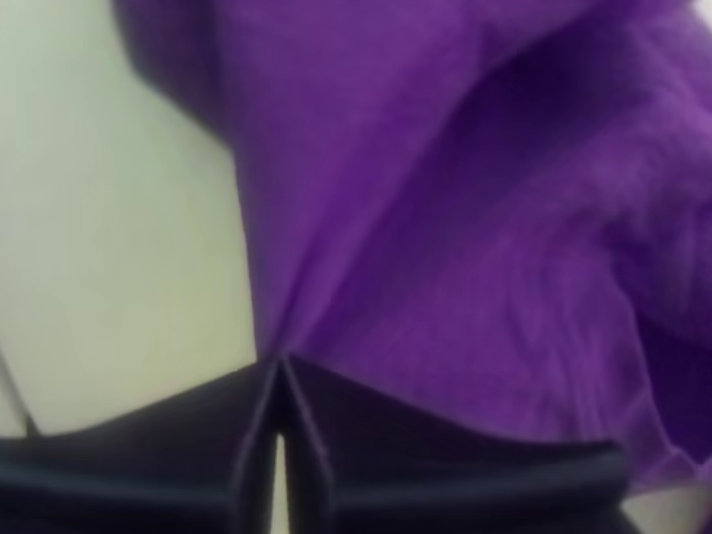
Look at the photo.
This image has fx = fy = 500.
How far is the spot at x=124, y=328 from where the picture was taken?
The spot at x=124, y=328 is at a depth of 10.2 inches.
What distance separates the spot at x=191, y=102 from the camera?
The distance from the camera to the spot at x=191, y=102 is 9.1 inches.
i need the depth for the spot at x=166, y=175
By my estimate, the spot at x=166, y=175 is 9.5 inches from the camera.
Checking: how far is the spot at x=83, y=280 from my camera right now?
By my estimate, the spot at x=83, y=280 is 10.2 inches from the camera.
